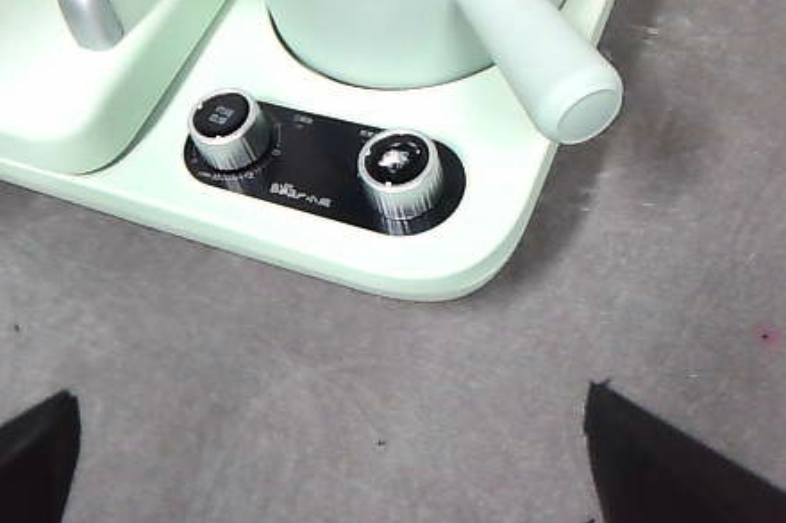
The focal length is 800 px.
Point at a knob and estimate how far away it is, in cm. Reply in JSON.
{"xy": [399, 163], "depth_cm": 32.6}
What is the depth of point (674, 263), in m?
0.354
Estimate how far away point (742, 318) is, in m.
0.334
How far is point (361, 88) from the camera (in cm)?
37.7
